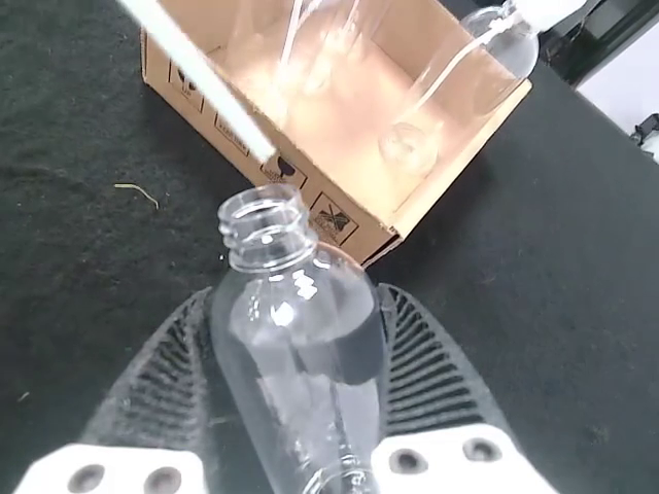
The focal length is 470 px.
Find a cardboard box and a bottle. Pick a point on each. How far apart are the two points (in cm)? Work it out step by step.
Cardboard box: pixel (351, 218), depth ≈ 20.3 cm
Bottle: pixel (507, 30), depth ≈ 20.7 cm
Difference across the image ≈ 10.8 cm
Depth difference = 20.7 - 20.3 = 0.4 cm
Straight-line distance = √(difference across the image² + depth difference²) = √(10.8² + 0.4²) = 10.8 cm
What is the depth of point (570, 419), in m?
0.247
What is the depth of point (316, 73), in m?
0.283
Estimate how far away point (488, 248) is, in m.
0.277
